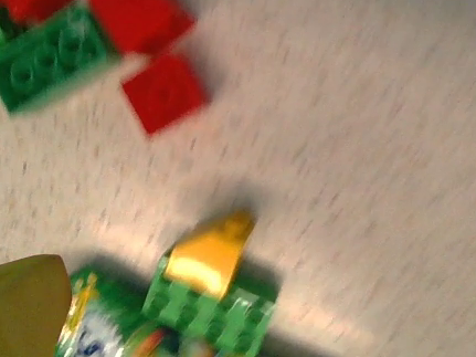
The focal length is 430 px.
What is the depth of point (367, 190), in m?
0.222
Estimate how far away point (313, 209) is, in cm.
22.7
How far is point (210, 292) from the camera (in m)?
0.206
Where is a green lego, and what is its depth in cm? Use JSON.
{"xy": [233, 324], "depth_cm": 21.8}
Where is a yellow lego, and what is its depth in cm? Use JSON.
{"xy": [203, 261], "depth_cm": 20.4}
